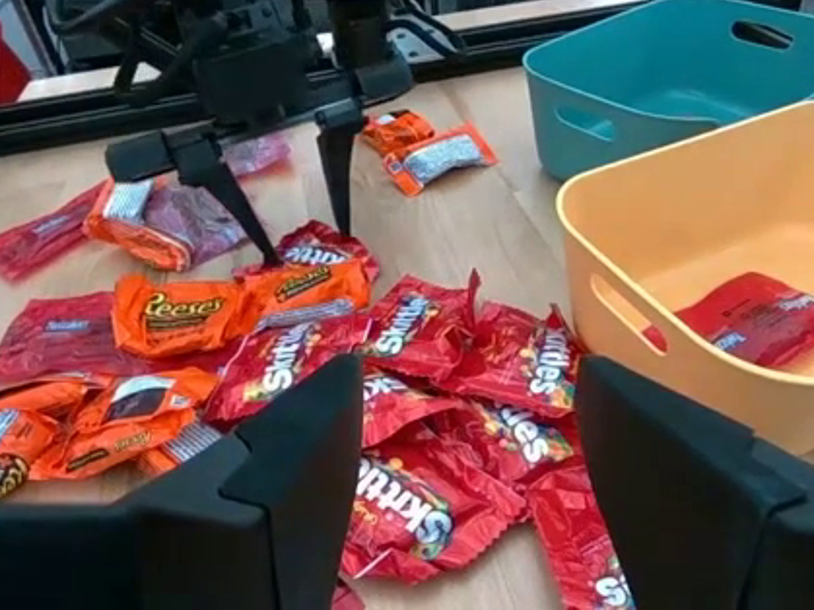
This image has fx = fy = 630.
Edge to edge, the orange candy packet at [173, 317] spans 6 centimetres.
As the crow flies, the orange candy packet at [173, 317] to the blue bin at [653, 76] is 42 centimetres.
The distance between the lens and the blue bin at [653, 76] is 52 centimetres.
